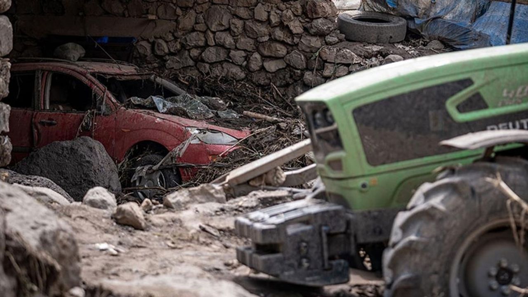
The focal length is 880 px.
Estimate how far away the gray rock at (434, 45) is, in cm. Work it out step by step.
Opposite edges: (427, 44), (444, 47)
True span ≈ 27.3 cm
Span in the image = √((444 − 427)² + (47 − 44)²) = 17 px
Distance = focal length × true span / span in the image = 880 × 27.3 / 17 = 1413.2 cm
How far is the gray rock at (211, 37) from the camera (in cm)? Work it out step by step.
Opposite edges: (208, 29), (211, 46)
True span ≈ 25.7 cm
Span in the image = √((211 − 208)² + (46 − 29)²) = 17 px
Distance = focal length × true span / span in the image = 880 × 25.7 / 17 = 1330.4 cm
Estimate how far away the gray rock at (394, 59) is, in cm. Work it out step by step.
Opposite edges: (382, 63), (403, 58)
True span ≈ 32.2 cm
Span in the image = √((403 − 382)² + (63 − 58)²) = 22 px
Distance = focal length × true span / span in the image = 880 × 32.2 / 22 = 1288.0 cm
